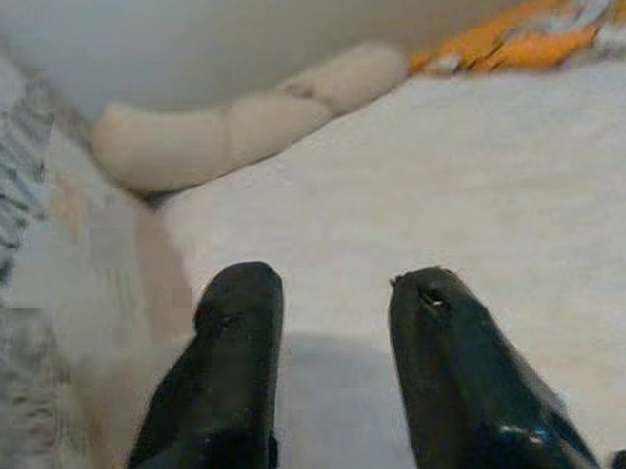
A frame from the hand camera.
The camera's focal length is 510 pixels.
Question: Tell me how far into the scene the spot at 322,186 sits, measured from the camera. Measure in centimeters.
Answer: 88.4 centimeters

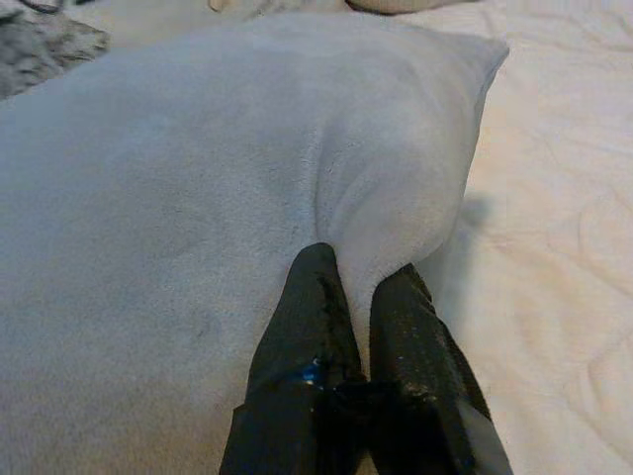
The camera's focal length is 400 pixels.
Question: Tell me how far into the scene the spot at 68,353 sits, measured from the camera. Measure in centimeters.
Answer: 8.2 centimeters

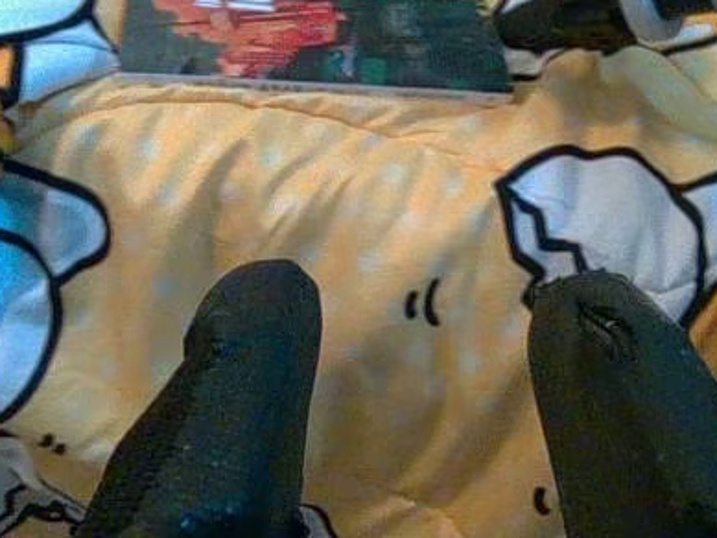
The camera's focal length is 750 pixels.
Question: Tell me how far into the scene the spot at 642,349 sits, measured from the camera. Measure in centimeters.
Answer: 7.7 centimeters

